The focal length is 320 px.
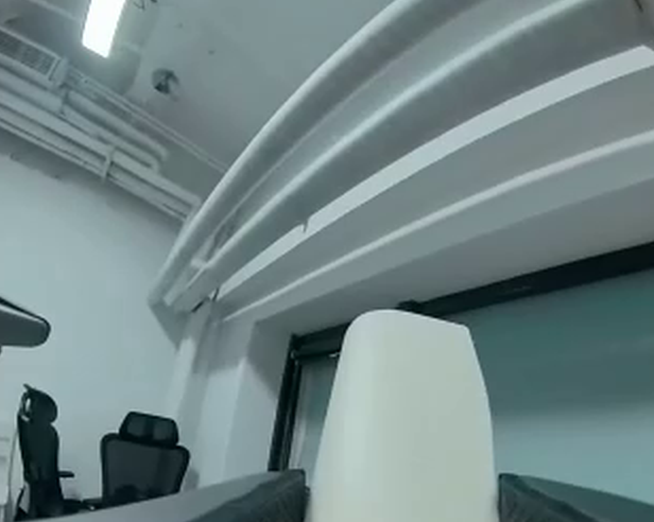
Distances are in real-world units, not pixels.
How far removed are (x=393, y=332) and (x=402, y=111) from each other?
2.658 ft

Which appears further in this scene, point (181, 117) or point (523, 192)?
point (181, 117)

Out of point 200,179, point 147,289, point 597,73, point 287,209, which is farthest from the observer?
point 200,179

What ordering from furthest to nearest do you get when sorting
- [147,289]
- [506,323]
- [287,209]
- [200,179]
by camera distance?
[200,179] → [147,289] → [287,209] → [506,323]

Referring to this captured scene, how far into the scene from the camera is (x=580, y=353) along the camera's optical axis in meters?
0.705

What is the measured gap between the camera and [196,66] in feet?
6.733

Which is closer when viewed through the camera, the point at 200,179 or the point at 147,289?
the point at 147,289

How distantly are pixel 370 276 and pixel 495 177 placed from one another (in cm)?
53.8

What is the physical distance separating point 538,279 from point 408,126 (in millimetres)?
617

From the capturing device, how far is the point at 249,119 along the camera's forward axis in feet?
7.647

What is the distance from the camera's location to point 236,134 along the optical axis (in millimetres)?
2458

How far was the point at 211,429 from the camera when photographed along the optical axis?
69.84 inches

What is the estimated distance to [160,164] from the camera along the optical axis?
8.015ft

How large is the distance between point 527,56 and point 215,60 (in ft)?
6.603

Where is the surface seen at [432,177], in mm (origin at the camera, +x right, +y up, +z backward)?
(313, 267, -957)

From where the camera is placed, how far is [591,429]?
0.587 metres

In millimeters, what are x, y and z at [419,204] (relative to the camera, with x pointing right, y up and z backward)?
(302, 195, -1052)

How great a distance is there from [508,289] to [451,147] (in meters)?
0.500

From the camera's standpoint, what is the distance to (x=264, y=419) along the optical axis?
1657 millimetres

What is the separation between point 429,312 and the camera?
119.4 centimetres

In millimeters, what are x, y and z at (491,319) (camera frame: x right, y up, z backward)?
(569, -195, -1006)

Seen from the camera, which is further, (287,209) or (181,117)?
(181,117)

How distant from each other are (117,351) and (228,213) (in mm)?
1553
